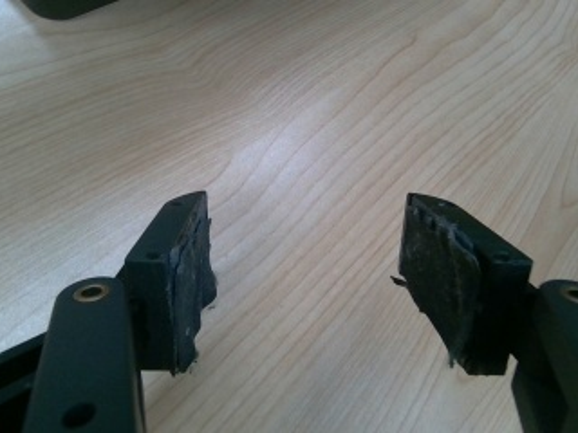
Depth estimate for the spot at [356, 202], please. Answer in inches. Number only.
7.1

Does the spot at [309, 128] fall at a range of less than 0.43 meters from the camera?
Yes

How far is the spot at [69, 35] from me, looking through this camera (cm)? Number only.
16.5

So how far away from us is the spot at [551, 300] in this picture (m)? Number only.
0.067

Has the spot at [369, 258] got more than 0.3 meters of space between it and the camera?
No

